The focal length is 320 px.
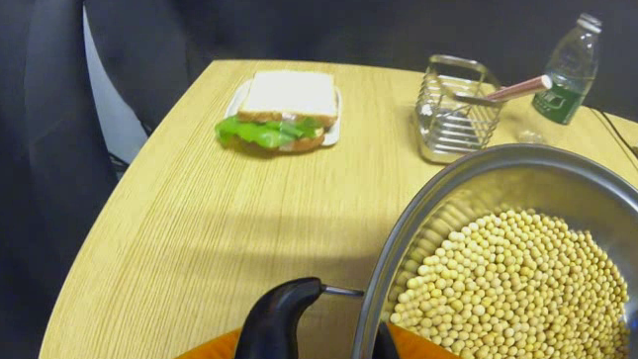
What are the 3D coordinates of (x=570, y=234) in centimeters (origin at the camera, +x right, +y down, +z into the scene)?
(20.9, 5.1, 19.8)

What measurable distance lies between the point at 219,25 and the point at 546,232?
1.814ft

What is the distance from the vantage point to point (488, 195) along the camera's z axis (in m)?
0.197

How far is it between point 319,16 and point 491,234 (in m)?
0.422

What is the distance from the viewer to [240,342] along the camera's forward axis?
4.09 inches

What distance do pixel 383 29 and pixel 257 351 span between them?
0.497m

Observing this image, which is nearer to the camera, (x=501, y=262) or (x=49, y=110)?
(x=501, y=262)

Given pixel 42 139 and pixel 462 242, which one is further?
pixel 42 139

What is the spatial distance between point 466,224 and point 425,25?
1.260ft

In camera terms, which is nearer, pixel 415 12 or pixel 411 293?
pixel 411 293

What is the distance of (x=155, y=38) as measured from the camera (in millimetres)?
475

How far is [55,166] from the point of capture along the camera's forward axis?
440 millimetres

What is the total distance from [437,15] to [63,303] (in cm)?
59.7

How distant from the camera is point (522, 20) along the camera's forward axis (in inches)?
14.72

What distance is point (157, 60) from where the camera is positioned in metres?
0.517

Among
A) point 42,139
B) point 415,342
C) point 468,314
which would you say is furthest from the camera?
point 42,139

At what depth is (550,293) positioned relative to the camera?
0.554 feet

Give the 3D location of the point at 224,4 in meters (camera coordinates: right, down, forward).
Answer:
(-0.152, -0.324, 0.424)

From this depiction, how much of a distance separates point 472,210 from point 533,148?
0.066 meters

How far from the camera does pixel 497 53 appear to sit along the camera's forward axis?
435mm

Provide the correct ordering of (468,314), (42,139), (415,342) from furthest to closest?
(42,139), (468,314), (415,342)

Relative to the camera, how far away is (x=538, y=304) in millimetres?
164

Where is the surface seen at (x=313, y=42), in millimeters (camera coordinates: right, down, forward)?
(-9, -255, 472)
